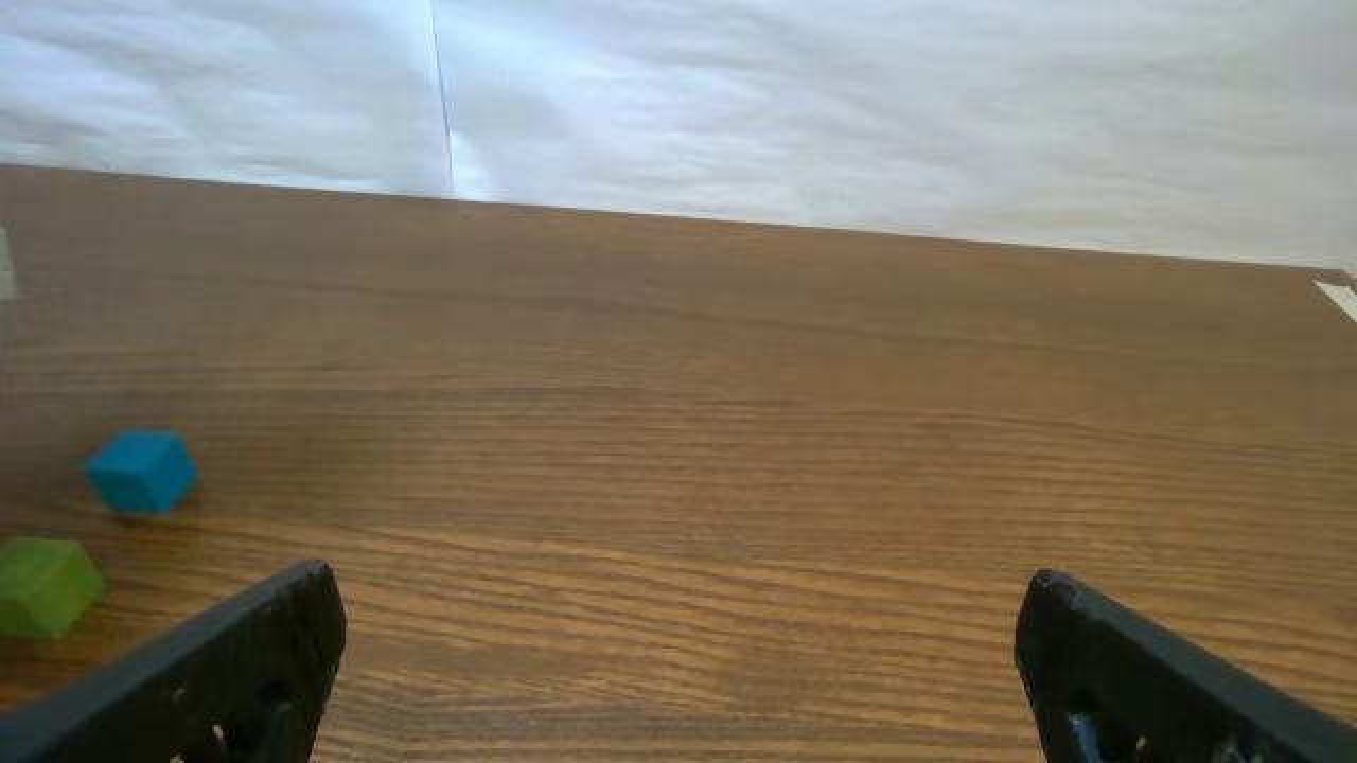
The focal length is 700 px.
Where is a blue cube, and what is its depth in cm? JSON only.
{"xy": [141, 471], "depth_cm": 30.5}
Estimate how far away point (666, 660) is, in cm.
26.8
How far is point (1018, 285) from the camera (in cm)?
54.4
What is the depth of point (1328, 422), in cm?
42.1
